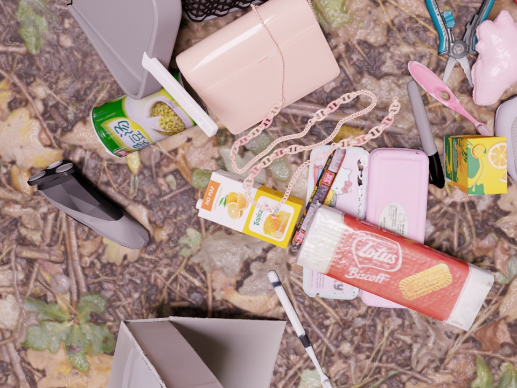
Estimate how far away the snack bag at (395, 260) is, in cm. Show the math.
Opposite edges: (306, 231), (483, 302)
Actual span ≈ 22.6 cm
Apparent span = sqrt((483 - 306)^2 + (302 - 231)^2) = 191 px
Focal length ≈ 490 px
Depth = focal length * actual span / apparent span = 490 * 22.6 / 191 = 58.0 cm
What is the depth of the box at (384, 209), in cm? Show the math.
Opposite edges: (400, 148), (348, 299)
Actual span ≈ 20.0 cm
Apparent span = sqrt((400 - 348)^2 + (299 - 148)^2) = 160 px
Depth = focal length * actual span / apparent span = 490 * 20.0 / 160 = 61.2 cm
